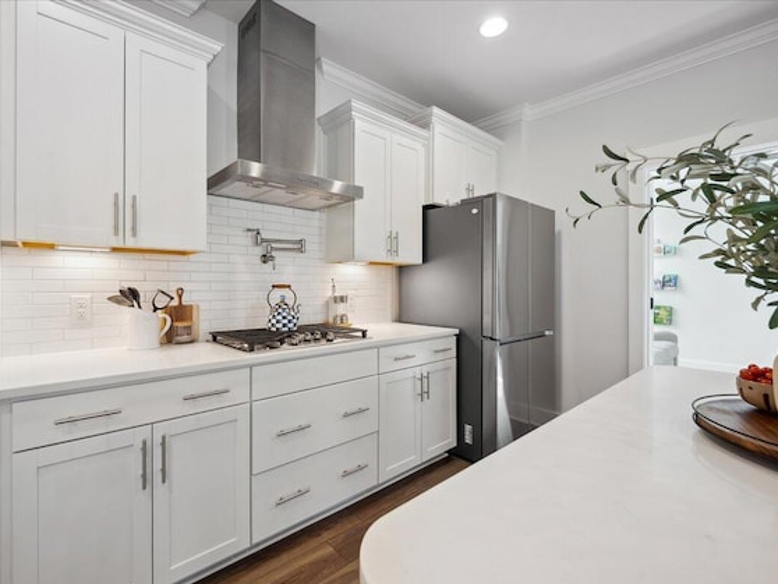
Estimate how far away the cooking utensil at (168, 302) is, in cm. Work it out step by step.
Endpoints: (151, 298), (182, 298)
Real span ≈ 16.1 cm
Apparent span = 182 − 151 = 31 px
Focal length ≈ 400 px
Depth = focal length × real span / apparent span = 400 × 16.1 / 31 = 207.7 cm
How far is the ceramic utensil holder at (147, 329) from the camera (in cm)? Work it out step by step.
Endpoints: (127, 324), (171, 324)
Real span ≈ 20.7 cm
Apparent span = 171 − 127 = 44 px
Depth = focal length × real span / apparent span = 400 × 20.7 / 44 = 188.2 cm
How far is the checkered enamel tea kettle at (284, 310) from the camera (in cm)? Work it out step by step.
Endpoints: (282, 283), (282, 332)
Real span ≈ 28.3 cm
Apparent span = 332 − 283 = 49 px
Depth = focal length × real span / apparent span = 400 × 28.3 / 49 = 231.0 cm
